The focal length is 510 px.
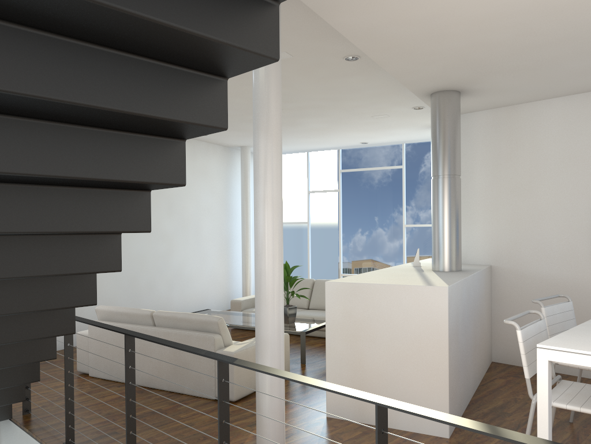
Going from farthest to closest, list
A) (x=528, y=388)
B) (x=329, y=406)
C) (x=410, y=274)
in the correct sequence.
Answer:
(x=410, y=274)
(x=329, y=406)
(x=528, y=388)

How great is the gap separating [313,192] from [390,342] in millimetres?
5308

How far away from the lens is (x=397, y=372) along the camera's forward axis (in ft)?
9.76

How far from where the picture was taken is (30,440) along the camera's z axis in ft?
9.84

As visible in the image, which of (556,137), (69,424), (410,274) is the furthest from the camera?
(556,137)

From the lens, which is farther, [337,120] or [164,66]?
[337,120]

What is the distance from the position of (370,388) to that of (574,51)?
7.63 feet

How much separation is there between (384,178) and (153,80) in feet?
20.9

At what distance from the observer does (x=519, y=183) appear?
4.29 meters

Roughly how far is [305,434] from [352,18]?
7.37 ft

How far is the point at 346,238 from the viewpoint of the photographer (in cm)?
791

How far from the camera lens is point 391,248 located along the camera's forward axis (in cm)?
757

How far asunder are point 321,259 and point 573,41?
18.3 feet

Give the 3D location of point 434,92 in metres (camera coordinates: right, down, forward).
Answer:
(1.05, -1.08, 3.88)

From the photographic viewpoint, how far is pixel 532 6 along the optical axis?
240cm

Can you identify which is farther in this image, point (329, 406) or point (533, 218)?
point (533, 218)

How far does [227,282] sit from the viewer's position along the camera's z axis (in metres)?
7.57

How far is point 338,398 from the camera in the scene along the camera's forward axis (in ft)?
10.3

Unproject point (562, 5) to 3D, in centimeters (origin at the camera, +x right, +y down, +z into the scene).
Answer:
(125, -107, 239)

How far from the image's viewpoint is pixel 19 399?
3.03 meters

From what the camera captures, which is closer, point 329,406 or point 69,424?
point 69,424

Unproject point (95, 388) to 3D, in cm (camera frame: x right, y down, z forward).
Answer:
(-150, 114, 383)

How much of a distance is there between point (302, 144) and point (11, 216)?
234 inches
